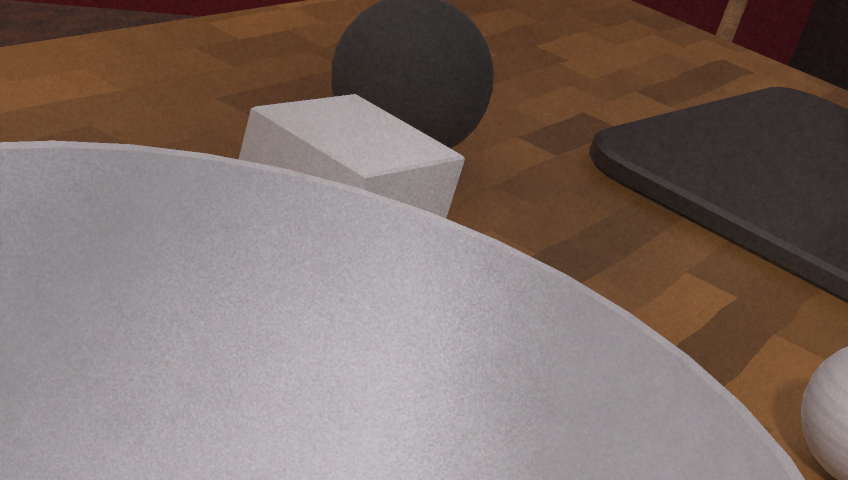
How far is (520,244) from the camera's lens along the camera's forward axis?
45.7 cm

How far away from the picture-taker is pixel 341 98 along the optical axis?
361mm

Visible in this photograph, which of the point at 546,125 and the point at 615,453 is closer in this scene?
the point at 615,453

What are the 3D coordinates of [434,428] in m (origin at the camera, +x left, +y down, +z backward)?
(-0.002, 0.039, -0.294)

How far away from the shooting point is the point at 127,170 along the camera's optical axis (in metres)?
0.29

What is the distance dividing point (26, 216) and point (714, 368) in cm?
21.9

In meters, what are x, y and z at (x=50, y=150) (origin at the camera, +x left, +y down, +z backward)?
(0.074, -0.018, -0.276)

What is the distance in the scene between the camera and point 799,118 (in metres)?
0.66

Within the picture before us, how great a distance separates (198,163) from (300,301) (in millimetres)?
37

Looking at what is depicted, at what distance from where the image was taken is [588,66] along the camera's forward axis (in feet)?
2.21

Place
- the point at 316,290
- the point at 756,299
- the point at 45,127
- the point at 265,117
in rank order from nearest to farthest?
the point at 316,290
the point at 265,117
the point at 45,127
the point at 756,299

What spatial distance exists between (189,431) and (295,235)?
47 millimetres

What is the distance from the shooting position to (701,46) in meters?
0.77

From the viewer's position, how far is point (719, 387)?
10.39 inches

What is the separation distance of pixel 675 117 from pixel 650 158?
66mm

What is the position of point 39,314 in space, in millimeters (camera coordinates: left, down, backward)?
(77, 15, -280)

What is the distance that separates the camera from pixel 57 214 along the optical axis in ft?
0.92

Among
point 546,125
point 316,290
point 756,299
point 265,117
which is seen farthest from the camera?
point 546,125

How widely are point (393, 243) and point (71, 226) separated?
6.7cm

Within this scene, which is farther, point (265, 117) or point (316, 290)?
point (265, 117)

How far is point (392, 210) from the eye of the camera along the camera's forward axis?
298 millimetres

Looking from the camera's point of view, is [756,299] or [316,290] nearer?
[316,290]

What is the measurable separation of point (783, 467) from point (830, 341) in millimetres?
226
